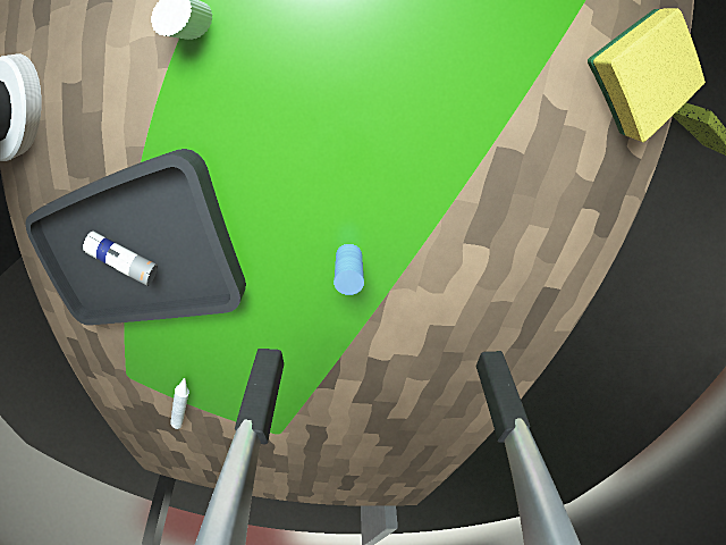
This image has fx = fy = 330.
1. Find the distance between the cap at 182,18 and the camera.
around 11 cm
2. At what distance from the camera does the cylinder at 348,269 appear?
around 19 cm
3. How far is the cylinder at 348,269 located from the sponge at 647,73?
around 24 cm
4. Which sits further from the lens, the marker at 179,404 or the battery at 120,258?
the marker
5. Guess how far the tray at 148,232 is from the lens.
around 20 cm
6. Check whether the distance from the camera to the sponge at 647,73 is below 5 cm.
nope
